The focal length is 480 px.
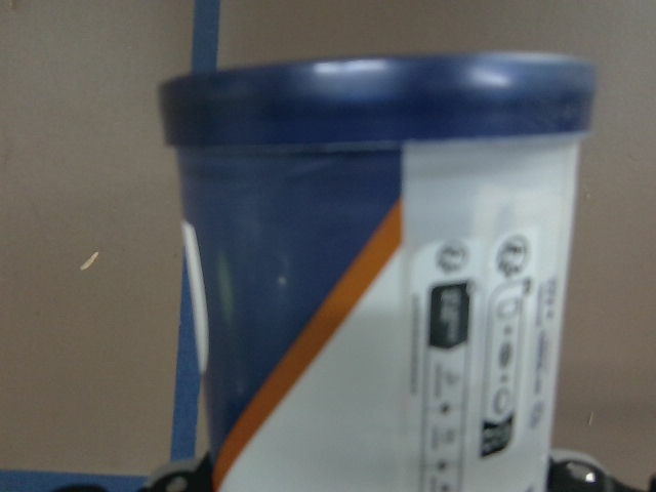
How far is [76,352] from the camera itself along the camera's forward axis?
0.630 ft

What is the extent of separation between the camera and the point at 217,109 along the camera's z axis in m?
0.095

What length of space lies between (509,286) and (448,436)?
4.0 cm

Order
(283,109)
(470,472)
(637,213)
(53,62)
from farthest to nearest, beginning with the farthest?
1. (637,213)
2. (53,62)
3. (470,472)
4. (283,109)

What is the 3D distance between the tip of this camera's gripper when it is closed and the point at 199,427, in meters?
0.079

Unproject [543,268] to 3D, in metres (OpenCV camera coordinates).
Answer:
(0.059, 0.006, 0.131)

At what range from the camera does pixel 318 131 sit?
87mm

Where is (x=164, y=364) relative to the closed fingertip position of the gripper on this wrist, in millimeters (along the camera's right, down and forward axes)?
(-80, -10, 36)

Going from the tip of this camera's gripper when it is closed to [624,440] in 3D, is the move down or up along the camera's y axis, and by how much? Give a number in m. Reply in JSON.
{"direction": "down", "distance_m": 0.032}

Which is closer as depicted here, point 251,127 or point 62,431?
point 251,127

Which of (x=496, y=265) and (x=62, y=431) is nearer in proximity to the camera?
(x=496, y=265)

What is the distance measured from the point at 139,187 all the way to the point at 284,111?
0.122m

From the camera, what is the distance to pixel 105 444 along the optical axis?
0.643 ft

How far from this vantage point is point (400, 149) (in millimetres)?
90

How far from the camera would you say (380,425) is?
9.6 cm

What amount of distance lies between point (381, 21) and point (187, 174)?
0.329 ft

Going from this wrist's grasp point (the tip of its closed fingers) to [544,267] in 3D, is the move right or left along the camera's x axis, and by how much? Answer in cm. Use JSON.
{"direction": "right", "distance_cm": 4.7}

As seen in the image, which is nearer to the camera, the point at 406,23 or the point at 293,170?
the point at 293,170

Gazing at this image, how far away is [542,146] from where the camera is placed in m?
0.125

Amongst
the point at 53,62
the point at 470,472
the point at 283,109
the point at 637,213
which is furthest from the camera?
the point at 637,213

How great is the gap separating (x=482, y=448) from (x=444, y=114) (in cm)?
7.9

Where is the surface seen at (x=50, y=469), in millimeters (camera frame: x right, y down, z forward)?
(-115, 92, 195)

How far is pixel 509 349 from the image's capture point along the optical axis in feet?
0.396

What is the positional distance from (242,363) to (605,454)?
0.659ft

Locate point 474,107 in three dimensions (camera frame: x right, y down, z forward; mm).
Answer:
(30, -29, 98)

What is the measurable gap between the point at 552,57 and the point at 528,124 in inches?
3.88

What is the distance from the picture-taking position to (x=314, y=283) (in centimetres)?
9.3
